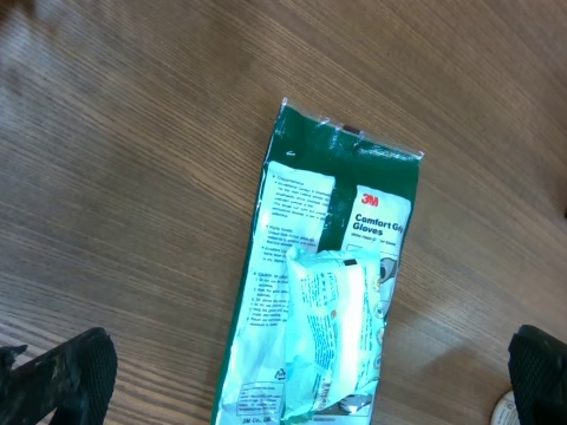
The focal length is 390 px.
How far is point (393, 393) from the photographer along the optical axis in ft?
1.07

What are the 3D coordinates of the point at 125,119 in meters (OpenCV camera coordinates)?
(-0.100, -0.059, 0.252)

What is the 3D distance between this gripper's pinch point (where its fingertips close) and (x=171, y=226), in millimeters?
188

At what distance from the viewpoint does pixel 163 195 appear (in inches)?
10.27

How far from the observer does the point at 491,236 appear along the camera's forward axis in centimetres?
35.8

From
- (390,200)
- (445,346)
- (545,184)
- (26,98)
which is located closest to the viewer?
(26,98)

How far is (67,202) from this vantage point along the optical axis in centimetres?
24.4

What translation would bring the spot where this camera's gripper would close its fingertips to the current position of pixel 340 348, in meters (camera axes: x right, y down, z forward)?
(0.033, 0.059, 0.164)

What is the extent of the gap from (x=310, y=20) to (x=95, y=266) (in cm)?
23.0

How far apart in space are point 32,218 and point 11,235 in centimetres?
1.4

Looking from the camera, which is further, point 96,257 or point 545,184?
point 545,184

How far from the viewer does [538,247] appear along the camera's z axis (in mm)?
379

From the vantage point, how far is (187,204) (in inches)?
10.47

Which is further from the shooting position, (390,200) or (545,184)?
(545,184)

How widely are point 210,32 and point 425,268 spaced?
25.6 cm

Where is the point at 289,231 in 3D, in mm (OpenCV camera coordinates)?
(5, 14, 275)

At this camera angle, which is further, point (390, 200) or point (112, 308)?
point (390, 200)

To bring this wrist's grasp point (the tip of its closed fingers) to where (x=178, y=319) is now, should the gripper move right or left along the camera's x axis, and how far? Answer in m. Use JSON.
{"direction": "left", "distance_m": 0.077}

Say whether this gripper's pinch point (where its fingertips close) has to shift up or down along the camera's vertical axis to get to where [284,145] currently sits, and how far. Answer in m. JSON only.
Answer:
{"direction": "up", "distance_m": 0.082}

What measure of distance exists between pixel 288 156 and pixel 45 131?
150 millimetres

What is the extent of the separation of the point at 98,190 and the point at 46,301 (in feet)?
0.24

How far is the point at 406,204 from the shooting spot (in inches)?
12.22

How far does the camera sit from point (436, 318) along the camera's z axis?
338mm

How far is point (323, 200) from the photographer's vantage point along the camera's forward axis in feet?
0.93

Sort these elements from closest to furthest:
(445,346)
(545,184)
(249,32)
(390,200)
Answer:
(249,32)
(390,200)
(445,346)
(545,184)

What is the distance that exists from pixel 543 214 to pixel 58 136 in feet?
1.43

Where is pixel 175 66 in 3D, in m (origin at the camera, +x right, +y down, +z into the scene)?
(-0.071, -0.097, 0.261)
